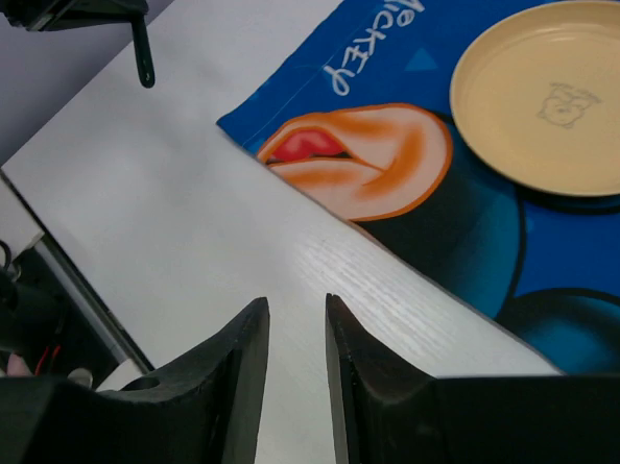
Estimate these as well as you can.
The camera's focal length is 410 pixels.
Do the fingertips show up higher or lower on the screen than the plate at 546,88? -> In the picture, the fingertips appear lower than the plate at 546,88.
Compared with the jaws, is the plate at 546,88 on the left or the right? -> Right, as far as I can tell.
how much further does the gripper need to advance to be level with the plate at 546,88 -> It's 26.6 centimetres.
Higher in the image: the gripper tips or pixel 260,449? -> In the image, the gripper tips appear higher than pixel 260,449.
